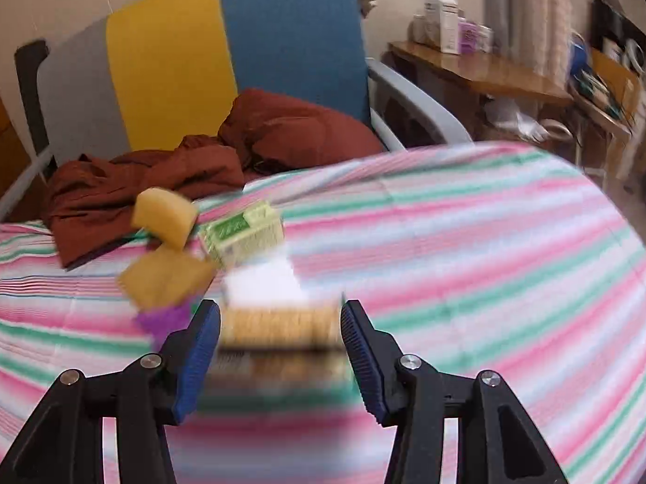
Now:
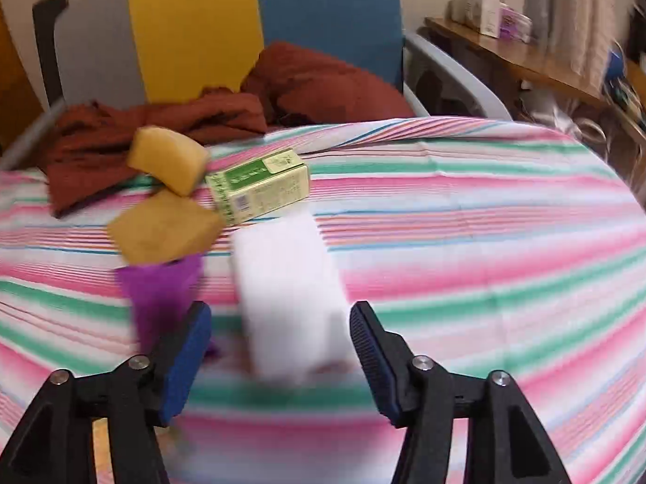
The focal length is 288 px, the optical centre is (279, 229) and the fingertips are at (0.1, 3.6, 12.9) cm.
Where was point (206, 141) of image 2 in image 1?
[193, 196]
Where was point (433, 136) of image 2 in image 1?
[391, 172]
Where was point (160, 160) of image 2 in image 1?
[157, 217]
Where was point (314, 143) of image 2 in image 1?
[286, 191]
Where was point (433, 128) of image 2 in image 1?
[391, 165]
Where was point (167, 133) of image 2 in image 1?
[161, 193]
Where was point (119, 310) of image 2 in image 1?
[134, 348]
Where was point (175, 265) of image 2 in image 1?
[178, 308]
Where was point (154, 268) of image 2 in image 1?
[160, 310]
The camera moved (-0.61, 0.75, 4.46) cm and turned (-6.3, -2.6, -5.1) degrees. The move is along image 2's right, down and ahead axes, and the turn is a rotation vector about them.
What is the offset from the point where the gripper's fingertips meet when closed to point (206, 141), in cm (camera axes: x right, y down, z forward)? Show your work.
In image 1: (193, 196)
Lens distortion: too large to triangulate
Depth ≈ 27.1 cm
Right of the camera ≈ -7.3 cm
Down from the camera ≈ -8.7 cm
Offset = (right, down, depth) − fingertips = (-7.3, -8.7, 27.1) − (0.1, 3.6, 12.9) = (-7.4, -12.3, 14.2) cm
Between the fingers? no
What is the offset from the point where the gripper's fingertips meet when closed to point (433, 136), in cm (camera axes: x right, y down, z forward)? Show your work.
In image 1: (391, 172)
Lens distortion: too large to triangulate
Depth ≈ 25.9 cm
Right of the camera ≈ 16.2 cm
Down from the camera ≈ -9.7 cm
Offset = (right, down, depth) − fingertips = (16.2, -9.7, 25.9) − (0.1, 3.6, 12.9) = (16.1, -13.3, 13.0) cm
Between the fingers? no
